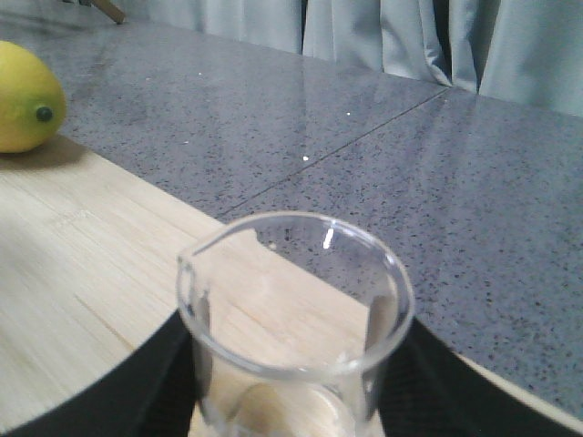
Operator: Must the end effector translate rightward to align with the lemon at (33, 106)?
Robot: No.
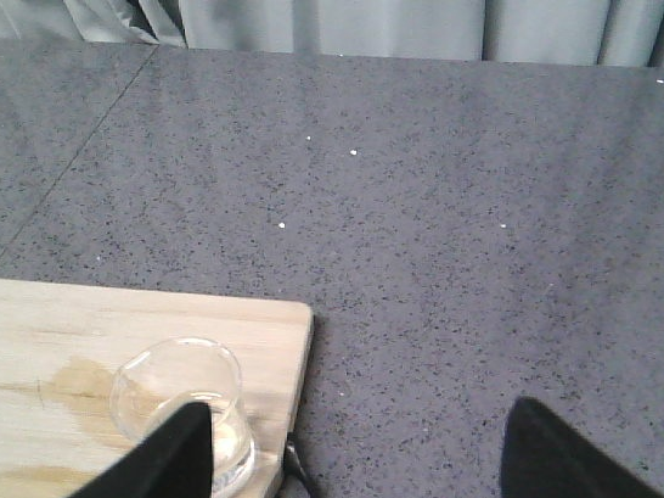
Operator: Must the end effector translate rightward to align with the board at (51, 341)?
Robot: No.
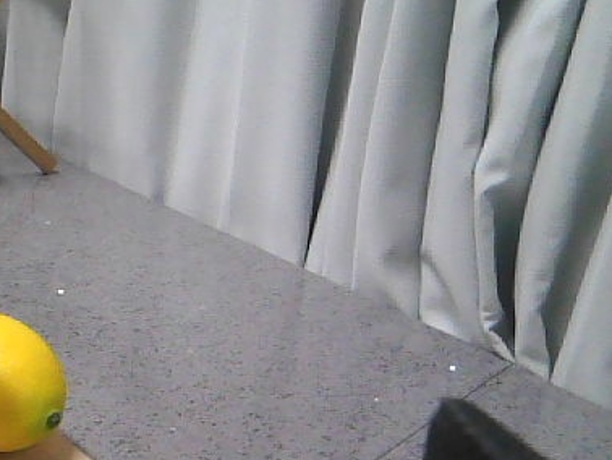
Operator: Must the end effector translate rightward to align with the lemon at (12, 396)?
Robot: No.
